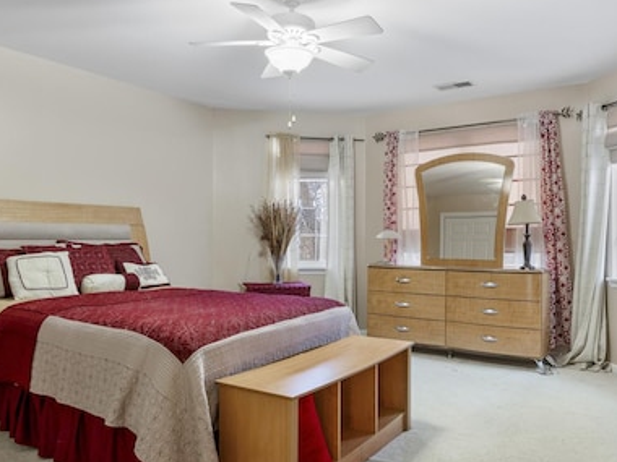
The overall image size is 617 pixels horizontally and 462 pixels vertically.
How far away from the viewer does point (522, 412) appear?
3.28 meters

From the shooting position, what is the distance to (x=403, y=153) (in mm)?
5591

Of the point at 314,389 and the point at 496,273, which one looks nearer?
the point at 314,389

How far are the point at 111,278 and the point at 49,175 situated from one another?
1.09 metres

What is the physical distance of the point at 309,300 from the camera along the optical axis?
323 centimetres

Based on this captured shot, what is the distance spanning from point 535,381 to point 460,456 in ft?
5.60

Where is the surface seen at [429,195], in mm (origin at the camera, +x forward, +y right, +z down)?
(5285, 1221, -358)

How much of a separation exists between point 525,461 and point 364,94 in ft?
11.7

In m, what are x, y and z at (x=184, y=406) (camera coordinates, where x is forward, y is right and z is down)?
(2.07, -0.50, 0.71)

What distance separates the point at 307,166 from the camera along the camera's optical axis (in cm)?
583

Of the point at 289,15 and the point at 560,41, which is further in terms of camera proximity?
the point at 560,41

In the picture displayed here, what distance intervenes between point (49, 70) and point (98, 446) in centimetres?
312

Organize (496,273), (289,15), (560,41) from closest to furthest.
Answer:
(289,15) → (560,41) → (496,273)

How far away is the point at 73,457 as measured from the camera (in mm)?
2420

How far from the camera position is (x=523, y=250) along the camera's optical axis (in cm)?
481

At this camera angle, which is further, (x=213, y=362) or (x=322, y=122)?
(x=322, y=122)

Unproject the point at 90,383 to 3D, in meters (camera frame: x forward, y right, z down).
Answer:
(2.36, -1.00, 0.70)

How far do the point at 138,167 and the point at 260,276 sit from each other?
67.6 inches

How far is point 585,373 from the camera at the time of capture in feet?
13.9

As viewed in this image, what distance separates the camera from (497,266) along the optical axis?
15.6 ft

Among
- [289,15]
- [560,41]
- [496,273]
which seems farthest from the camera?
[496,273]

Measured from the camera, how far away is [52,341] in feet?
8.50

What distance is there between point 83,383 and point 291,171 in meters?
3.65
